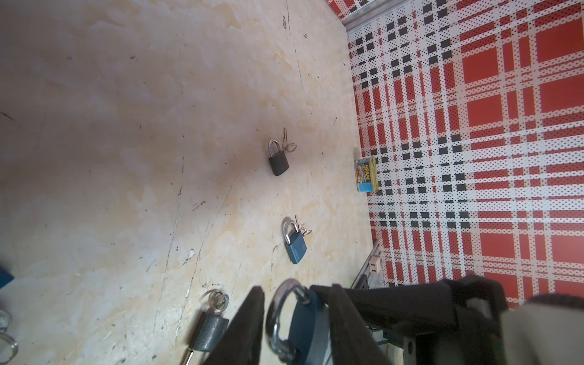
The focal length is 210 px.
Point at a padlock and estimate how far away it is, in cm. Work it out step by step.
Position in the image: (278, 161)
Opposite edges: (272, 139), (282, 173)
Size in the image = sqrt((282 - 272)**2 + (173 - 139)**2) = 35 px
Actual size ~ 5.2 cm
Distance = focal length * actual size / size in the image = 210 * 5.2 / 35 = 31.2 cm
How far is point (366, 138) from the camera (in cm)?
75.1
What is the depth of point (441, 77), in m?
0.610
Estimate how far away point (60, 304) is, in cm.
13.3
